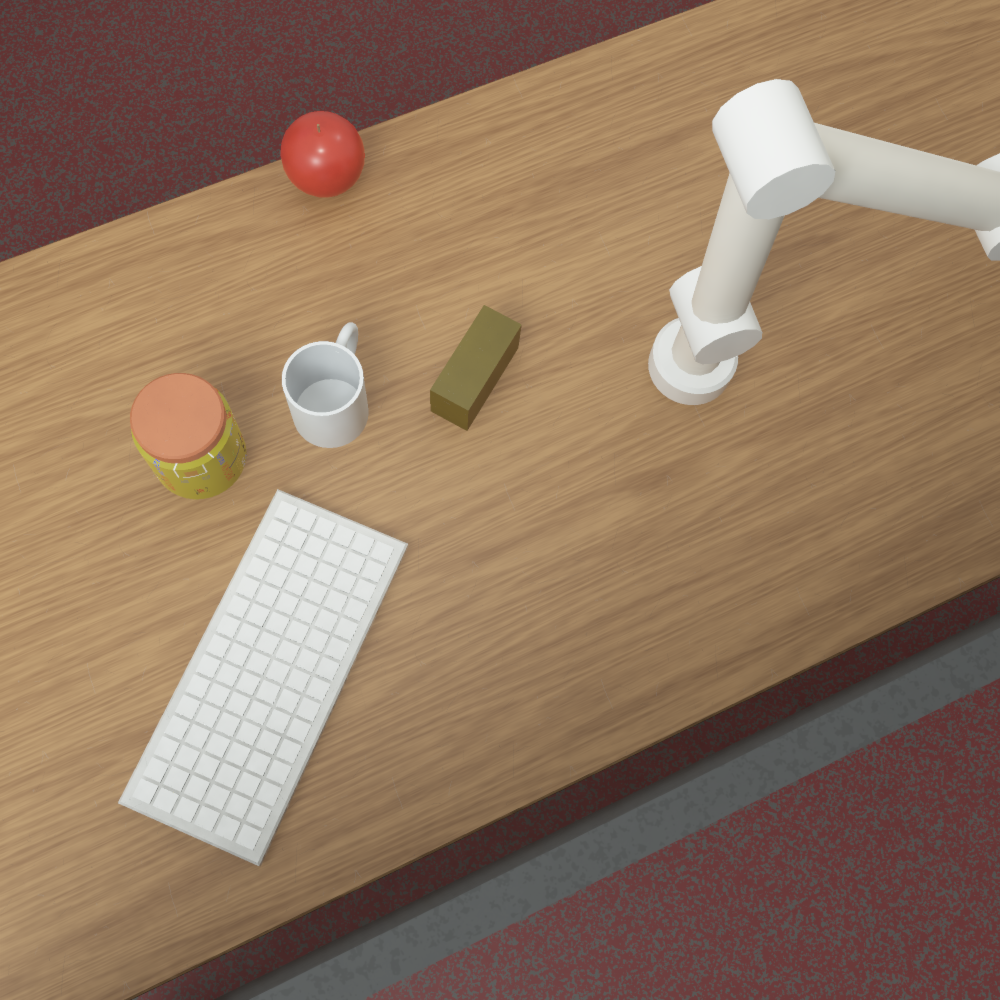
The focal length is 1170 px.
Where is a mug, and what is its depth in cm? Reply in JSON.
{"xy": [327, 390], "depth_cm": 110.9}
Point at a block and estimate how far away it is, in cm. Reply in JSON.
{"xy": [475, 367], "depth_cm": 107.2}
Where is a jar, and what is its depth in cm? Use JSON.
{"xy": [188, 435], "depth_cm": 98.1}
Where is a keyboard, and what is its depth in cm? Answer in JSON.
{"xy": [265, 678], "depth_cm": 101.3}
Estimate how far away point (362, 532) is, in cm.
105.7
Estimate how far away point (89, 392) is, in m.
1.10
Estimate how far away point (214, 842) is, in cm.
97.0
